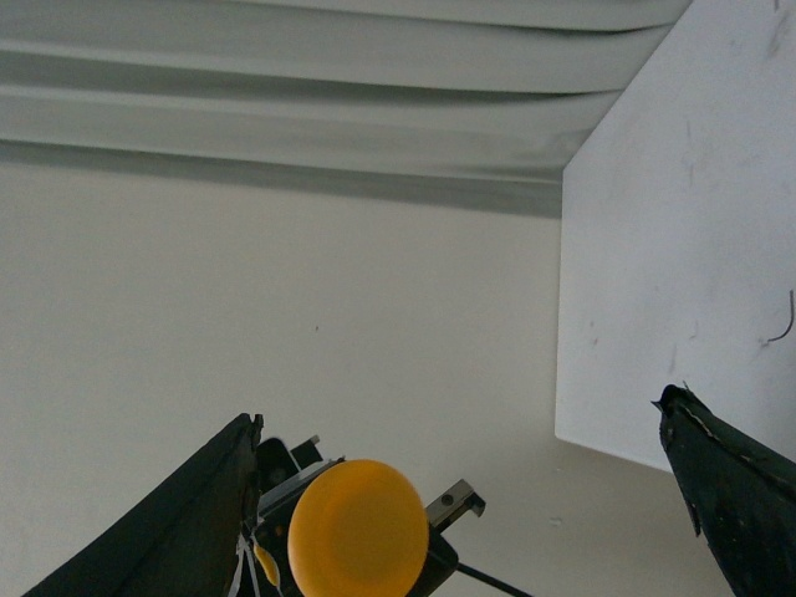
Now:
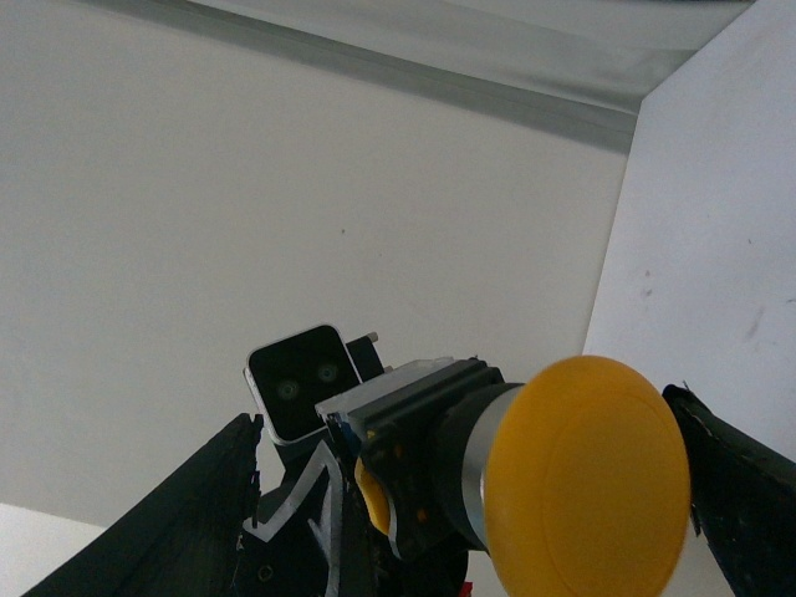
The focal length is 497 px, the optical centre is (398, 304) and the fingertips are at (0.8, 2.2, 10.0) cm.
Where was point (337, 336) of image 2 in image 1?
[283, 446]
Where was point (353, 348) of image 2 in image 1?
[298, 452]
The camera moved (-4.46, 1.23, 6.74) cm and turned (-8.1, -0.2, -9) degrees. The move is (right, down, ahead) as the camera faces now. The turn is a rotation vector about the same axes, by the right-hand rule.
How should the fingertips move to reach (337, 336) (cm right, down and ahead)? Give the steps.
Same point in image 1: (283, 446)
Lens distortion: small
Without the rotation = (283, 446) rotated by (8.1, 0.2, 9) degrees = (273, 354)
Shift in x = 273 − 337 = -64 px
Pixels from centre = 273 − 398 = -125 px
Depth = (focal length × move right − pixels from centre × move ahead) / shift = (497 × (-4.46) − (-125) × 6.74) / (-64) = (-2216.62 − (-842.5)) / (-64) = -1374.12 / (-64) = 21.5 cm
Right of the camera = (x − centre x) × depth / focal length = (337 − 398) × 21.5 / 497 = -2.6 cm
Down from the camera = (y − centre y) × depth / focal length = (336 − 304) × 21.5 / 497 = 1.4 cm
Offset = (right, down, depth) − fingertips = (-2.6, 1.4, 21.5) − (0.8, 2.2, 10.0) = (-3.4, -0.8, 11.5) cm
Between the fingers? no
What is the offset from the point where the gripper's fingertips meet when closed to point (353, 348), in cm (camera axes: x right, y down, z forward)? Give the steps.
Same point in image 1: (298, 452)
Lens distortion: small
Without the rotation = (298, 452) rotated by (8.1, 0.2, 9) degrees = (287, 362)
Shift in x = 287 − 353 = -66 px
Pixels from centre = 287 − 398 = -111 px
Depth = (focal length × move right − pixels from centre × move ahead) / shift = (497 × (-4.46) − (-111) × 6.74) / (-66) = (-2216.62 − (-748.14)) / (-66) = -1468.48 / (-66) = 22.2 cm
Right of the camera = (x − centre x) × depth / focal length = (353 − 398) × 22.2 / 497 = -2.0 cm
Down from the camera = (y − centre y) × depth / focal length = (348 − 304) × 22.2 / 497 = 2.0 cm
Offset = (right, down, depth) − fingertips = (-2.0, 2.0, 22.2) − (0.8, 2.2, 10.0) = (-2.8, -0.2, 12.2) cm
Between the fingers? no
